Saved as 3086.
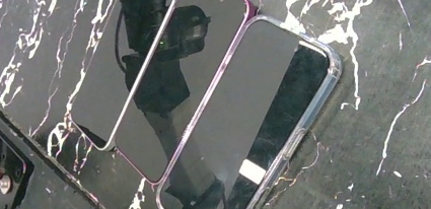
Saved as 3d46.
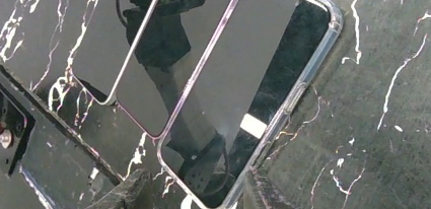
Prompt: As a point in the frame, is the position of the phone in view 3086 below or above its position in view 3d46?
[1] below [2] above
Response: [1]

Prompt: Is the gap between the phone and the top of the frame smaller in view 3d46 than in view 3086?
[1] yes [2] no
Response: [1]

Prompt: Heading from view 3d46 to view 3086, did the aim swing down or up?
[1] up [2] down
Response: [1]

